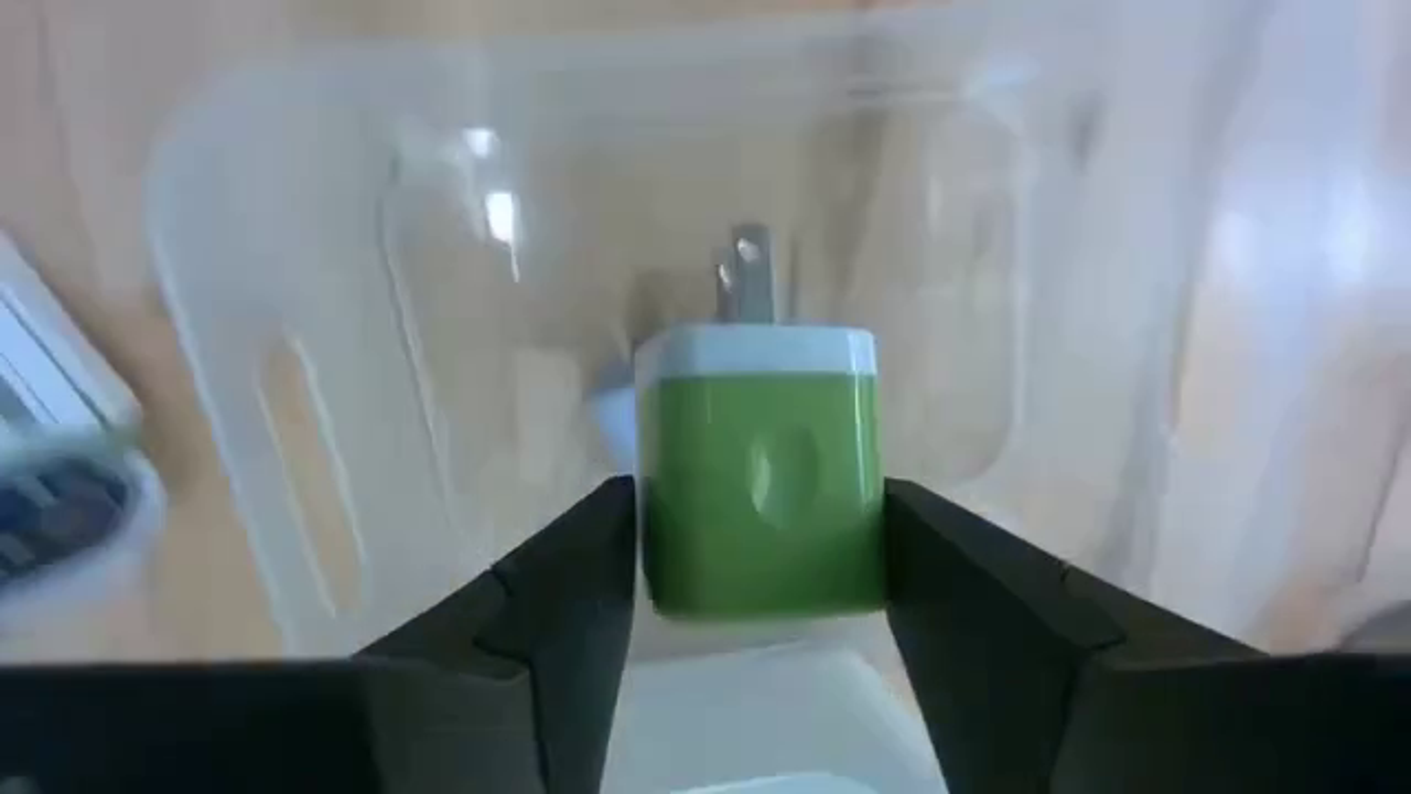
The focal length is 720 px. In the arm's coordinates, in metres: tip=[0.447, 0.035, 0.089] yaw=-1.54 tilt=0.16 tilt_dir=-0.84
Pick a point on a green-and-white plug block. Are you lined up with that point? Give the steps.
Green-and-white plug block: at (759, 468)
Spot straight below the gripper: (773, 518)
Error right in the image ≈ -0.004 m
Error up in the image ≈ 0.011 m
Image right, in the arm's axes = (cos(yaw), sin(yaw)) = (cos(-1.54), sin(-1.54)) = (0.031, -1.000)
Image up, in the arm's axes = (-sin(yaw), cos(yaw)) = (1.000, 0.031)
Move = error right * image right + error up * image up = -0.004 * (0.031, -1.000) + 0.011 * (1.000, 0.031) = (0.011, 0.004) m
Goal = tip + move = (0.447, 0.035) + (0.011, 0.004) = (0.458, 0.039) m
Distance to move = sqrt(0.011^2 + 0.004^2) = 0.012 m
Lined up (within 0.02 m)? 0.012 < 0.02, so yes
